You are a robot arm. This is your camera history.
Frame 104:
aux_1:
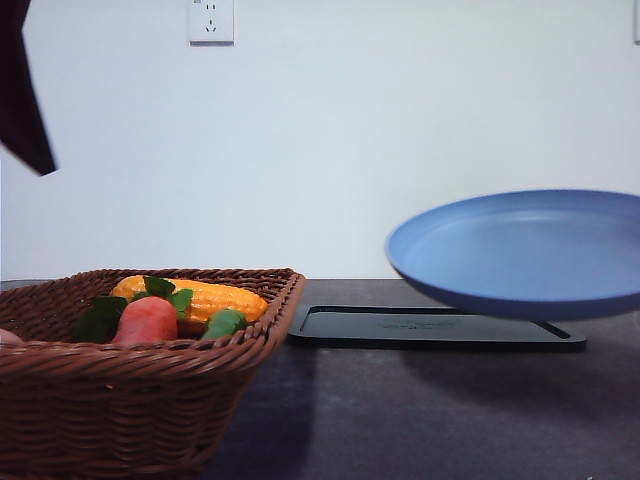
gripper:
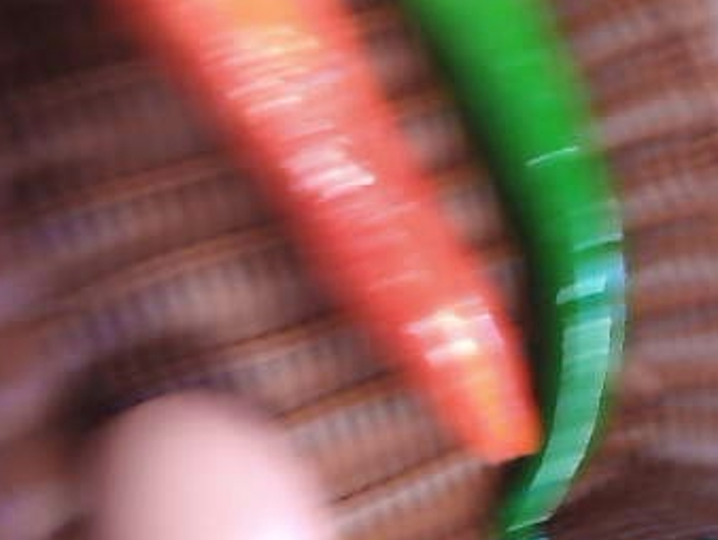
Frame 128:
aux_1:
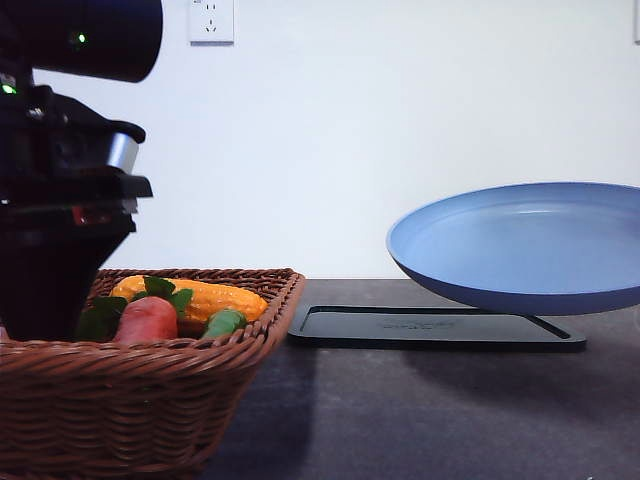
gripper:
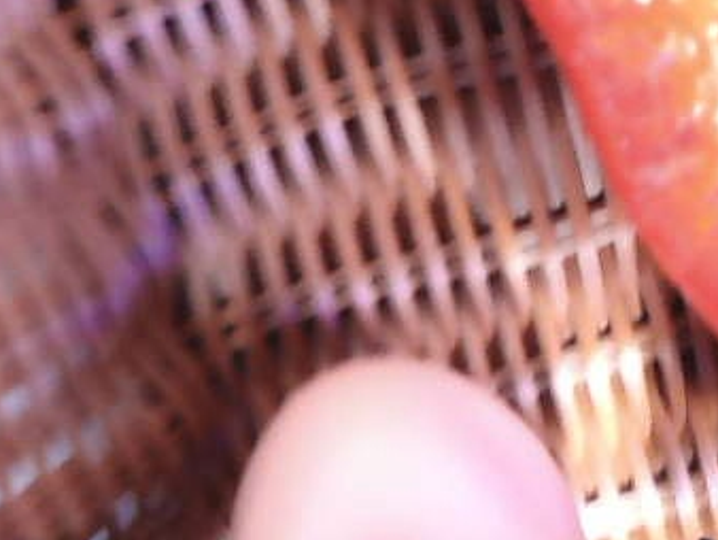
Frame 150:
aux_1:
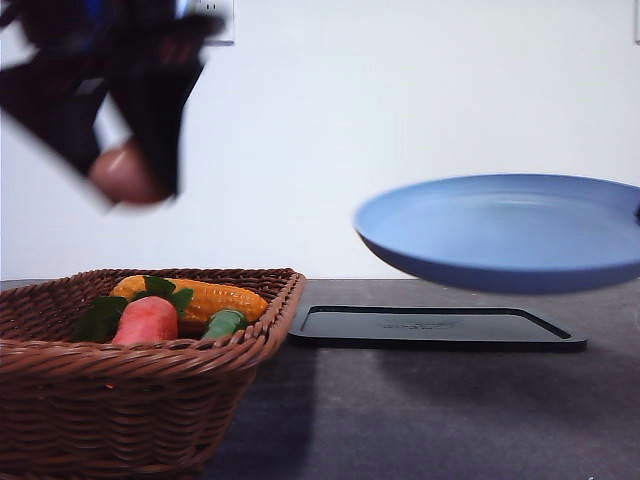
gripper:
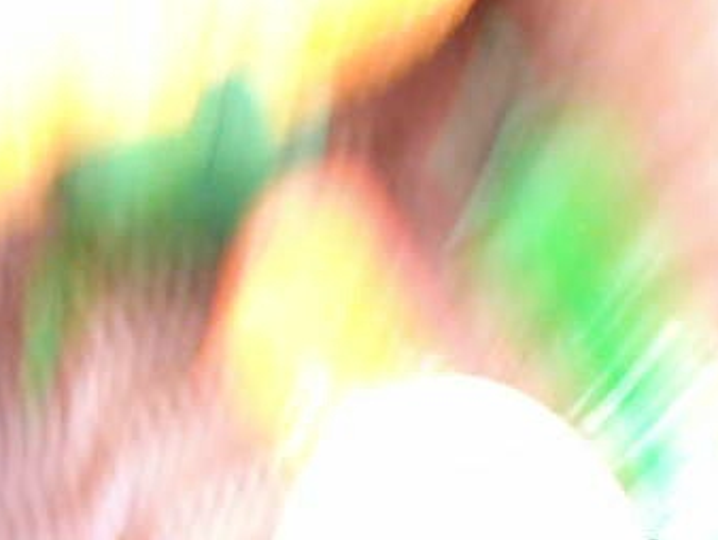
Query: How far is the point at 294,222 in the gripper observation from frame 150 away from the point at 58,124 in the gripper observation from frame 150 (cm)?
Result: 5.0cm
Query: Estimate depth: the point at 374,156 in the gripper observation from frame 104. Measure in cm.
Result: 21.6cm
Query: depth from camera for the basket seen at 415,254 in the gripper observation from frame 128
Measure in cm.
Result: 13.6cm
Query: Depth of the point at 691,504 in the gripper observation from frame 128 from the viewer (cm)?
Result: 14.1cm
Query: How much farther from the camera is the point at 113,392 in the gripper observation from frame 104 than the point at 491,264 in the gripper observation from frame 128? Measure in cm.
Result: 8.9cm
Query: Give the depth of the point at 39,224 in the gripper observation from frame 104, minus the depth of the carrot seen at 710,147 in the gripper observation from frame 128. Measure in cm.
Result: 12.1cm
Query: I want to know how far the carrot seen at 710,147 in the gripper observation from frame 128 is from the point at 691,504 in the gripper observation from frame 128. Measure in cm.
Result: 6.3cm
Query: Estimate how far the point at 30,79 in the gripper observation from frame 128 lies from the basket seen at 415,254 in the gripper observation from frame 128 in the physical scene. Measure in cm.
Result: 5.3cm
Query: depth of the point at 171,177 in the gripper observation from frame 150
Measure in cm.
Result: 20.3cm
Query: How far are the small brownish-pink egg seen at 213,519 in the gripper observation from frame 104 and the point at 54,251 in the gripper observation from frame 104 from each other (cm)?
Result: 7.4cm
